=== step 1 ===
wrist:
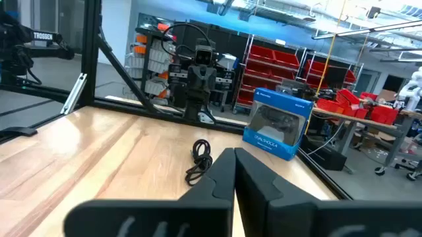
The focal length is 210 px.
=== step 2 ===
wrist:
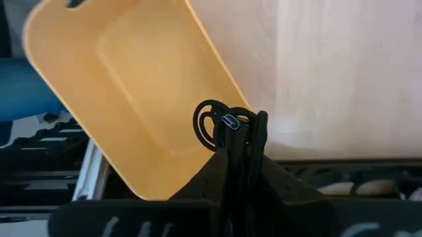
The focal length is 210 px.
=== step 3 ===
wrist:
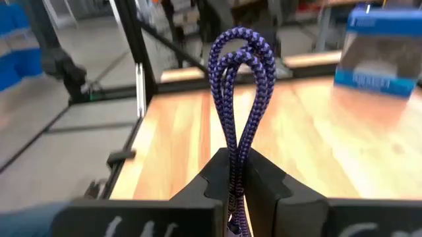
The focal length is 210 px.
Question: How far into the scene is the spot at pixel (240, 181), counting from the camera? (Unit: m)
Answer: I'd say 0.097 meters.

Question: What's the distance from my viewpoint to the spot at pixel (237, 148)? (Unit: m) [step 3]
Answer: Close to 0.095 meters.

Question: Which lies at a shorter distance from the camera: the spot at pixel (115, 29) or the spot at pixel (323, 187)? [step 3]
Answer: The spot at pixel (323, 187) is the nearer one.

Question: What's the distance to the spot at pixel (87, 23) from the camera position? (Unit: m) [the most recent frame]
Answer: It's 4.512 meters away.

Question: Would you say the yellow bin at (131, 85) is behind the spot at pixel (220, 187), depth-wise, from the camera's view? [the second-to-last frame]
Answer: Yes

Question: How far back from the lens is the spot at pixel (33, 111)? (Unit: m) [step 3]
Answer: I'd say 2.510 meters.

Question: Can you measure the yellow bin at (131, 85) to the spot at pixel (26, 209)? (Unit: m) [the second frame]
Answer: approx 0.249 meters

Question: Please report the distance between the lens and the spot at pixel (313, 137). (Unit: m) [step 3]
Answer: Its depth is about 0.439 meters.

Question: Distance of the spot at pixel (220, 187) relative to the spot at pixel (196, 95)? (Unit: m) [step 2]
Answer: The distance is about 0.198 meters.

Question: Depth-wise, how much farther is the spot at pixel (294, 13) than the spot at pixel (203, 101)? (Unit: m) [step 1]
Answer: Looks like 3.619 meters.

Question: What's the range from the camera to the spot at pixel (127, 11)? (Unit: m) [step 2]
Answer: That's 0.229 meters.

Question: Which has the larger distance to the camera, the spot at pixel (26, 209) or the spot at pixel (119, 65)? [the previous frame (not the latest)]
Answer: The more distant is the spot at pixel (26, 209).

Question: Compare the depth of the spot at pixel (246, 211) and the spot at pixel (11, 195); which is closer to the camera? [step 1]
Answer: The spot at pixel (246, 211) is the nearer one.

